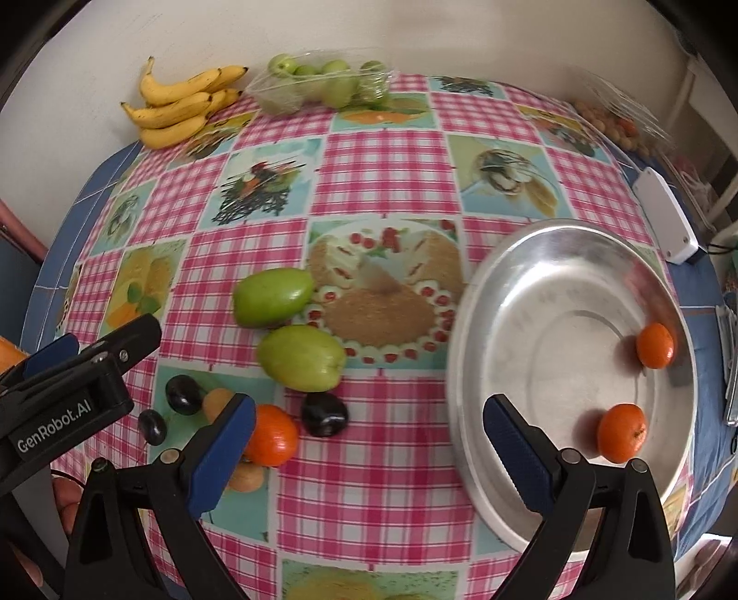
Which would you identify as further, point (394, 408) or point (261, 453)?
point (394, 408)

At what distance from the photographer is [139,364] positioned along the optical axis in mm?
188

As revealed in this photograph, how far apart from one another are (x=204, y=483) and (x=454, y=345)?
12.5 cm

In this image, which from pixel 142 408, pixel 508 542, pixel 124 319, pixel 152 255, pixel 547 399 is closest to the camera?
pixel 508 542

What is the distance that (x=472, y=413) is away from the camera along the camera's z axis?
0.143 meters

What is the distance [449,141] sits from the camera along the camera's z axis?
0.242m

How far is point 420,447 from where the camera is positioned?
153 mm

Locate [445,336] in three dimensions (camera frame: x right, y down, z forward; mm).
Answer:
(50, 12, 176)

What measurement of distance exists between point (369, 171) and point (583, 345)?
23.0cm

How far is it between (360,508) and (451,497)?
5.5cm

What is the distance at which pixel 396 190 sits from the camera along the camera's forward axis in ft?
0.731

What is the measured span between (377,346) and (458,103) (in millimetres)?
333

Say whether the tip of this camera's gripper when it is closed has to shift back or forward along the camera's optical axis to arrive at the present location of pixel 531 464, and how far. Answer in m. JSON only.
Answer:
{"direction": "back", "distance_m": 0.062}

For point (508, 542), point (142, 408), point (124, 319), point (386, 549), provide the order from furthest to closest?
1. point (124, 319)
2. point (142, 408)
3. point (386, 549)
4. point (508, 542)

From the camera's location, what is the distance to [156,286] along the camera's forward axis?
0.707ft

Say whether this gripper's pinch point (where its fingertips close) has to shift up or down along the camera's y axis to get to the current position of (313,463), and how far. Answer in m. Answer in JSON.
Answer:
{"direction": "down", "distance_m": 0.052}

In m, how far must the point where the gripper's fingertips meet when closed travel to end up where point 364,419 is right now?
0.041

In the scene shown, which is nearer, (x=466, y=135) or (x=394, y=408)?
(x=394, y=408)

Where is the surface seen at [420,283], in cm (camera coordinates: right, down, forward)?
(3.6, -2.4, 19.1)

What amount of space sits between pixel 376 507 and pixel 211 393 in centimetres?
12.4

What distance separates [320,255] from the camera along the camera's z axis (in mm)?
205

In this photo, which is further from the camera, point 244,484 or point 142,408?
point 142,408

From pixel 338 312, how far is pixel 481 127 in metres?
0.266

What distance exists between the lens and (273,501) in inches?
5.72

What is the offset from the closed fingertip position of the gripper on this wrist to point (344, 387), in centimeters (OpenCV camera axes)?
(-1.5, 0.6, 4.2)

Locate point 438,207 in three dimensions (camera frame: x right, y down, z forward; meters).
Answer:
(0.058, -0.089, 0.212)

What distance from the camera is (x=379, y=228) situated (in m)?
0.208
